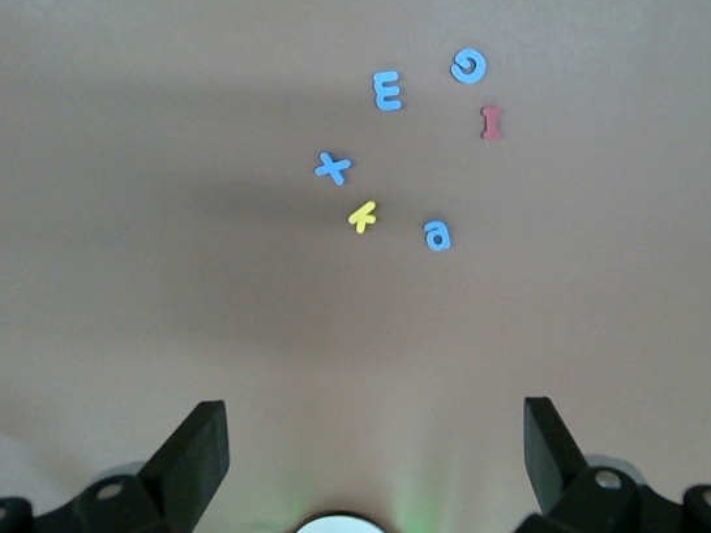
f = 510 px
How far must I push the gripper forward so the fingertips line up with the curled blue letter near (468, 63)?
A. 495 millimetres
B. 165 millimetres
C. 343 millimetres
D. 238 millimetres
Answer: C
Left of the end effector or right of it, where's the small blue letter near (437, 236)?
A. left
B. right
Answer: B
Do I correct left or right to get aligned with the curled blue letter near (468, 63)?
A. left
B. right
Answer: B
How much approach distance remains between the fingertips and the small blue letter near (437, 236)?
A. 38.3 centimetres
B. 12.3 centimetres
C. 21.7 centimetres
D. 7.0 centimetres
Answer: A
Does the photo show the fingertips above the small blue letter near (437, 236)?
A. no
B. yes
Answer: A
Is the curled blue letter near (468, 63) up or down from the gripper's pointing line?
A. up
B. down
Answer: A
